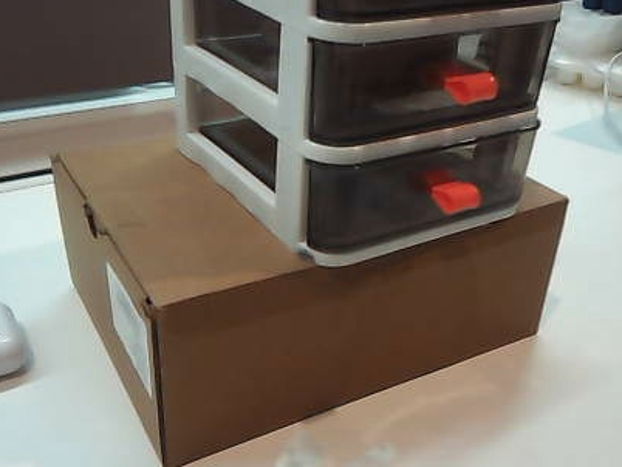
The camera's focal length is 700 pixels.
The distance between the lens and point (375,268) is 0.330 m.
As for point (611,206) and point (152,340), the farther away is point (611,206).
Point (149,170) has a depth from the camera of 0.384 m.
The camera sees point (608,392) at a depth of 0.381 m.
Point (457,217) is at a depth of 0.335 m.
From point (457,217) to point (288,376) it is 0.110 m.
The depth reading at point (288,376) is 0.334 m.
